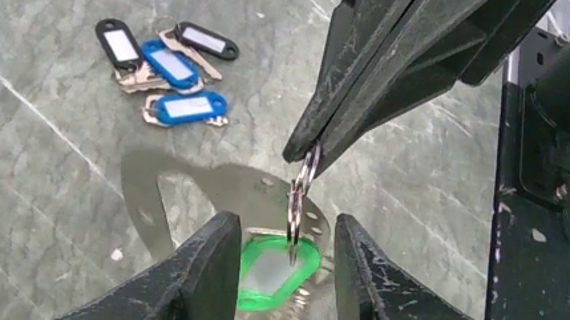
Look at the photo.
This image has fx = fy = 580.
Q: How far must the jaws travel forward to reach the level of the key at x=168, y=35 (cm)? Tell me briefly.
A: Around 23.9 cm forward.
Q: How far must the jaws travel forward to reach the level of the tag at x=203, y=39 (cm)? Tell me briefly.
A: Around 24.1 cm forward.
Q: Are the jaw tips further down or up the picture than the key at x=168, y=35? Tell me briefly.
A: In the picture, the jaw tips appear further down.
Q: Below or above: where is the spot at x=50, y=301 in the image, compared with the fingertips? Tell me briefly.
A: The spot at x=50, y=301 appears below the fingertips in the image.
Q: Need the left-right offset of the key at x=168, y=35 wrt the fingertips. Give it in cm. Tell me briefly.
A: 9.6 cm left or so.
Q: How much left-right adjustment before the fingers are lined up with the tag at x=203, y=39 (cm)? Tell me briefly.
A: Looks like 7.2 cm left.
